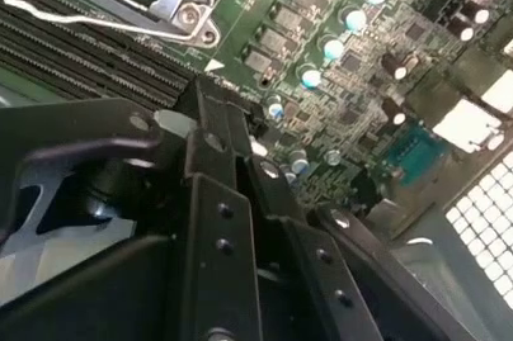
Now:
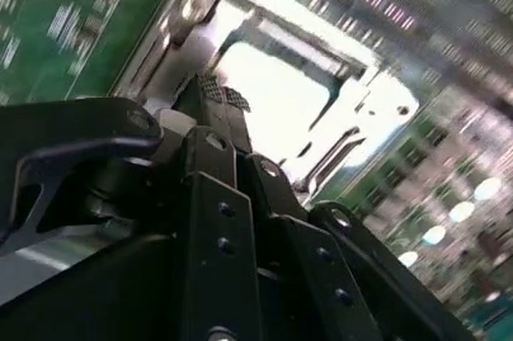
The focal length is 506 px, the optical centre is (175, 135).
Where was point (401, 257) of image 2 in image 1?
[305, 74]
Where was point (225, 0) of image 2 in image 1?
out of view
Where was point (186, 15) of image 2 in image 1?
out of view
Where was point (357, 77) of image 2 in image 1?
out of view
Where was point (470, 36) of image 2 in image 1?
out of view
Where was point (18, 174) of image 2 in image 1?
on the gripper
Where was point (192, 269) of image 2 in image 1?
on the gripper
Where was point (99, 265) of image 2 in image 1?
on the gripper
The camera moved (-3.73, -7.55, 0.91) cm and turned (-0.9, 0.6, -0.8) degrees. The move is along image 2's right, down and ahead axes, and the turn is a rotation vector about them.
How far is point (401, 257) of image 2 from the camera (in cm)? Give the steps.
Same point in image 1: (305, 74)
Lens distortion: small
Corrected for the turn = (305, 74) rotated by (0.9, -0.6, 0.8) degrees = (301, 68)
Parallax in y = 68 − 257 = -189 px
Pixels from centre = 68 − 135 = -67 px
Depth = (focal length × move down − pixels from centre × move ahead) ÷ parallax = (506 × (-7.55) − (-67) × 0.91) ÷ (-189) = (-3820.3 − (-60.97)) ÷ (-189) = -3759.33 ÷ (-189) = 19.9 cm
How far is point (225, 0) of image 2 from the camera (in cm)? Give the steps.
Same point in image 1: out of view, so can't triangulate
Depth ≈ 14.9 cm
